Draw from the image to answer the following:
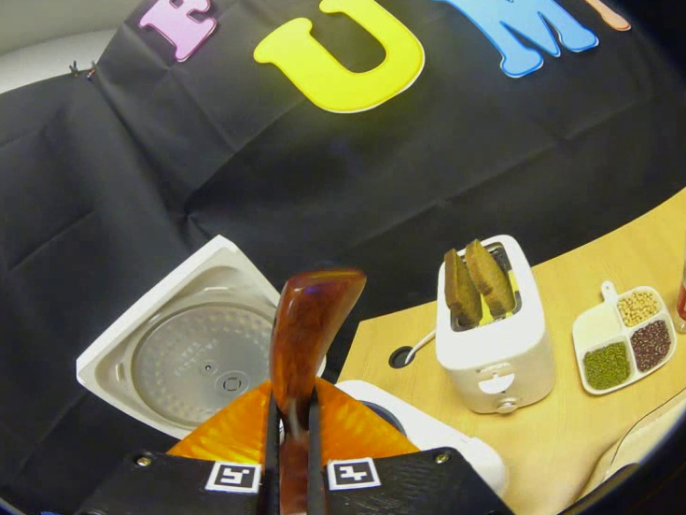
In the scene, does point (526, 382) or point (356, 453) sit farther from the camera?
point (526, 382)

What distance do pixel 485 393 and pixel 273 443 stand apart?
309mm

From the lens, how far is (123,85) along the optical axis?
686 mm

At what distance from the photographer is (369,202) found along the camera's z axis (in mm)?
702

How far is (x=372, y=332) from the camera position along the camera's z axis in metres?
0.720

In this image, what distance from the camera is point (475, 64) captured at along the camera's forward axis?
0.437 meters

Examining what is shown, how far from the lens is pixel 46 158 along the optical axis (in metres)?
0.655

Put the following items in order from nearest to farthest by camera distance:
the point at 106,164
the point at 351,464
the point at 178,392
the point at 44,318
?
the point at 351,464
the point at 178,392
the point at 44,318
the point at 106,164

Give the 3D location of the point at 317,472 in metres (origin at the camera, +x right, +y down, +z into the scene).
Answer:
(-0.003, 0.072, 0.067)

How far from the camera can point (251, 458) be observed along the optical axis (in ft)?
0.231

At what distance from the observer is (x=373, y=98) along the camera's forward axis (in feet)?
1.767

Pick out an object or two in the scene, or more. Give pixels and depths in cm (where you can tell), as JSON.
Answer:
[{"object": "wooden table", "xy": [568, 435]}, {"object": "cooker lid", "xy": [186, 361], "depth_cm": 27.2}, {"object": "white toaster", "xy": [495, 348], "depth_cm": 27.0}]

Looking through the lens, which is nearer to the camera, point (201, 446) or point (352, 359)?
point (201, 446)

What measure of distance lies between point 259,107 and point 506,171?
597 millimetres

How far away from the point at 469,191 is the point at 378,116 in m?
0.268

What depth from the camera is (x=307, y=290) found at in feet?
0.290

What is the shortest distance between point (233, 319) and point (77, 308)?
78.6cm

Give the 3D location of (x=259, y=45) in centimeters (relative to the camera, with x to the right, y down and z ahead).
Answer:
(-16.3, -56.1, 51.0)
